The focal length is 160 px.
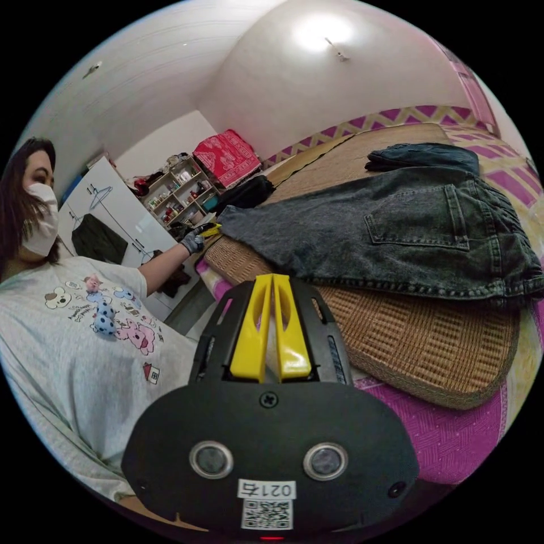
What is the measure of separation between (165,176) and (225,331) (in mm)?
3208

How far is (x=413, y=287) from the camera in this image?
0.397 feet

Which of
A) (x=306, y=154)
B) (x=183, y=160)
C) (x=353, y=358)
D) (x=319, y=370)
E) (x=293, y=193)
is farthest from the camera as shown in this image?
(x=183, y=160)

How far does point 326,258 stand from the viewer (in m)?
0.230

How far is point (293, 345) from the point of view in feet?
0.225

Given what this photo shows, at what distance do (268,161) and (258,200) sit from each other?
2.235 metres

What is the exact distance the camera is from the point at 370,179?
0.928 feet

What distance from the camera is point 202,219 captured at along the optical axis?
249.6 centimetres

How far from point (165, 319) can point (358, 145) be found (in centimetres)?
325.6

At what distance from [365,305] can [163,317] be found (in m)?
2.955

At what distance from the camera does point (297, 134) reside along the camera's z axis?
160.6 centimetres

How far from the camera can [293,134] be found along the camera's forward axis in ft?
5.412

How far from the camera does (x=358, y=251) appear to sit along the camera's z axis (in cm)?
20.4

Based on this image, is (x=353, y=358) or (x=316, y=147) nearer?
(x=353, y=358)

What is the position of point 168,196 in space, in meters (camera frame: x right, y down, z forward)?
(-1.787, -1.348, 2.167)

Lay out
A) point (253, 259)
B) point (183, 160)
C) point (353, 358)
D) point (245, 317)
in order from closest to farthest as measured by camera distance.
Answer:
point (245, 317), point (353, 358), point (253, 259), point (183, 160)

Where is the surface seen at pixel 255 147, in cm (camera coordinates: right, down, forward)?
(-29.5, -220.7, 220.6)

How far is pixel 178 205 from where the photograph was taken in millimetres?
2364

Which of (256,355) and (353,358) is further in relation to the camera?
(353,358)

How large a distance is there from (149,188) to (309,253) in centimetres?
301.6

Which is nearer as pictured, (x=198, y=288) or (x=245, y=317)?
(x=245, y=317)

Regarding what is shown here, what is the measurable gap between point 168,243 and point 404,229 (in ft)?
8.632

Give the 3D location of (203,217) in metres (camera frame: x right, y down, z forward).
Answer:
(-1.176, -0.998, 2.448)
